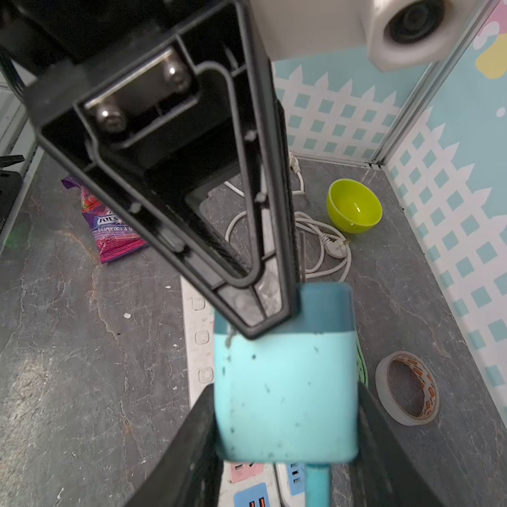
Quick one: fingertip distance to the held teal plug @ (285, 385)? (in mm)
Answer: 20
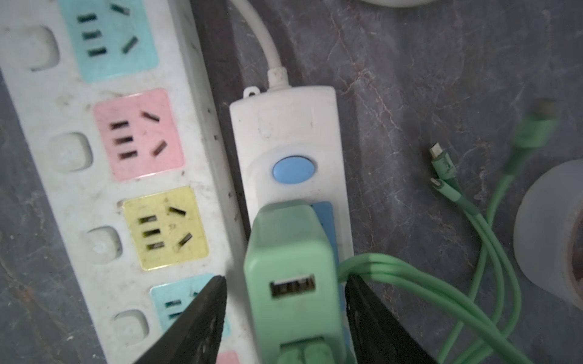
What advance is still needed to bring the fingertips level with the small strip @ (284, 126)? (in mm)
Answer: 35
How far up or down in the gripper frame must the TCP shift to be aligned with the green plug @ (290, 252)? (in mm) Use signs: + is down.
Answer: -39
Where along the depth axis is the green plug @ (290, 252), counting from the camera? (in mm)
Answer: 65
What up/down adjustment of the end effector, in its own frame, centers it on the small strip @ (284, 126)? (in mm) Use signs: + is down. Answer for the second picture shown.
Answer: -64
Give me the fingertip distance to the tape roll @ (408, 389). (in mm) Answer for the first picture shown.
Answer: 413
